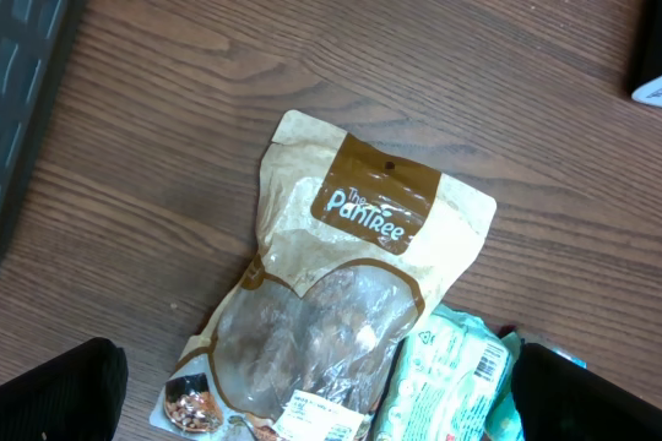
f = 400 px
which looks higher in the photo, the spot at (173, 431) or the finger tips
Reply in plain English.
In the photo, the finger tips appear higher than the spot at (173, 431).
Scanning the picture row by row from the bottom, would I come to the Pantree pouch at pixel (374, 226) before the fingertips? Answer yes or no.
No.
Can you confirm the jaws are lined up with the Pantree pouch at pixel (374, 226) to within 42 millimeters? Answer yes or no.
no
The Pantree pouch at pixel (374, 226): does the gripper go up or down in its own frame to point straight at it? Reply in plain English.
Move the gripper down.
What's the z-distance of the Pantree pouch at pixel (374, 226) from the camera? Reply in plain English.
252 millimeters.
